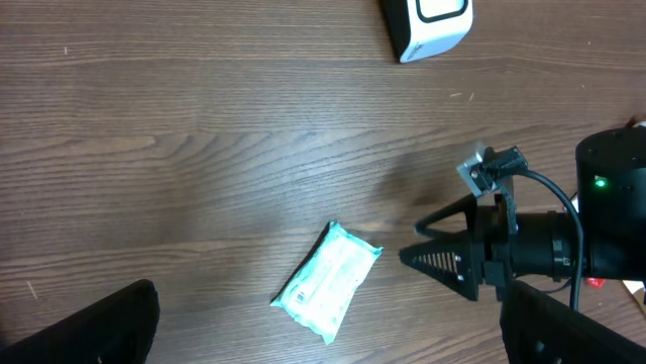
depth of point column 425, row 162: 443 mm
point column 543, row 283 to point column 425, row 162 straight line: 257 mm
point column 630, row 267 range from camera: 250 mm
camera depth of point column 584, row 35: 514 mm
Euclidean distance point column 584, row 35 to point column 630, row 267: 436 mm
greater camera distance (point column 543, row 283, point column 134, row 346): point column 543, row 283
